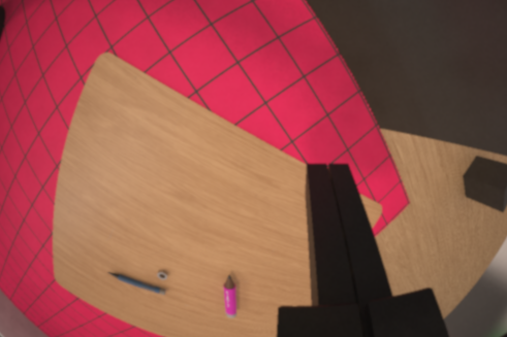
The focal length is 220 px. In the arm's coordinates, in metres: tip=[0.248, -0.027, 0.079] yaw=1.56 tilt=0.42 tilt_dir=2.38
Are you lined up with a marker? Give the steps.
Marker: pixel (230, 298)
Going straight down, the gripper lands at: (276, 141)
Gap right in the picture ≈ -0.069 m
Gap up in the picture ≈ -0.204 m
Picture right, in the arm's axes = (cos(yaw), sin(yaw)) = (cos(1.56), sin(1.56)) = (0.011, 1.000)
Picture up, in the arm's axes = (-sin(yaw), cos(yaw)) = (-1.000, 0.011)
Move = gap right * picture right + gap up * picture up = -0.069 * (0.011, 1.000) + (-0.204) * (-1.000, 0.011) = (0.203, -0.071) m
Target = tip + move = (0.248, -0.027) + (0.203, -0.071) = (0.451, -0.098) m
Distance to move = sqrt(0.203^2 + (-0.071)^2) = 0.215 m
Lined up (within 0.02 m)? 0.215 >= 0.02, so no
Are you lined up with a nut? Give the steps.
Nut: pixel (162, 272)
Going straight down, the gripper lands at: (276, 141)
Gap right in the picture ≈ -0.152 m
Gap up in the picture ≈ -0.160 m
Picture right, in the arm's axes = (cos(yaw), sin(yaw)) = (cos(1.56), sin(1.56)) = (0.011, 1.000)
Picture up, in the arm's axes = (-sin(yaw), cos(yaw)) = (-1.000, 0.011)
Move = gap right * picture right + gap up * picture up = -0.152 * (0.011, 1.000) + (-0.160) * (-1.000, 0.011) = (0.158, -0.154) m
Target = tip + move = (0.248, -0.027) + (0.158, -0.154) = (0.406, -0.181) m
Distance to move = sqrt(0.158^2 + (-0.154)^2) = 0.221 m
Lined up (within 0.02 m)? 0.221 >= 0.02, so no
